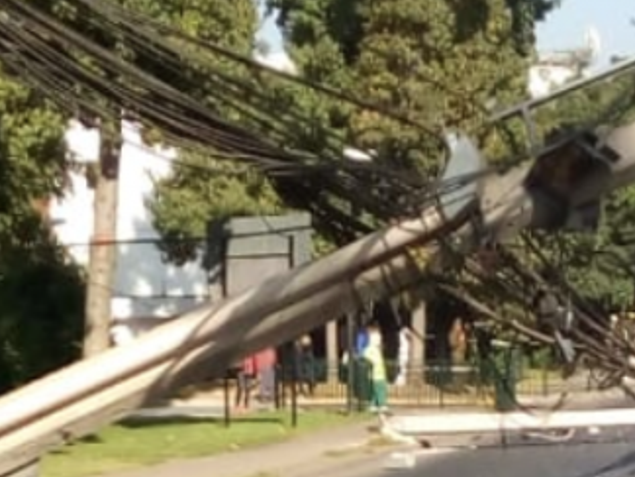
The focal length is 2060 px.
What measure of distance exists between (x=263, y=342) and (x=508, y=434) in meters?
20.4

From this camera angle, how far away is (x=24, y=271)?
38.5m

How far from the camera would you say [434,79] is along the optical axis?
45704 mm

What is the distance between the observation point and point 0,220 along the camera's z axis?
984 inches

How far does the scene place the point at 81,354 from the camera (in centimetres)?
4014

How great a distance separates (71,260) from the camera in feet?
144

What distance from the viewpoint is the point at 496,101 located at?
44407mm

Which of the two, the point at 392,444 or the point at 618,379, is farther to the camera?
the point at 392,444

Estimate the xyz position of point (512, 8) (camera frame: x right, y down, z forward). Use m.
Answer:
(4.66, -5.48, 49.49)

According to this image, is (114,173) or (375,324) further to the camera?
(375,324)

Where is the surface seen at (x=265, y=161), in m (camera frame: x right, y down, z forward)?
(-0.30, -0.44, 11.83)

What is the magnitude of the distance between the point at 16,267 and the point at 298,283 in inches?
964

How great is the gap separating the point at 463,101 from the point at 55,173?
19.1 metres

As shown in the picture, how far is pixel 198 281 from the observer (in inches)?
2537

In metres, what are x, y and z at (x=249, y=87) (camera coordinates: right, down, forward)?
(-0.42, -0.93, 12.80)

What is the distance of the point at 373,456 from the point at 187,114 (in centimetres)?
1955

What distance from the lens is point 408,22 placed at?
45867 millimetres

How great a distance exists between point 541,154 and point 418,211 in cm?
81

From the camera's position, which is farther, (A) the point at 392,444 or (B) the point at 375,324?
(B) the point at 375,324

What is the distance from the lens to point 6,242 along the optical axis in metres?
25.4

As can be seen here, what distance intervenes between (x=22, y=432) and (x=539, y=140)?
11.5 feet

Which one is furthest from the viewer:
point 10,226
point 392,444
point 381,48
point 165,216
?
point 165,216

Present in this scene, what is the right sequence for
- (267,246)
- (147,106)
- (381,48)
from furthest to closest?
(381,48), (267,246), (147,106)
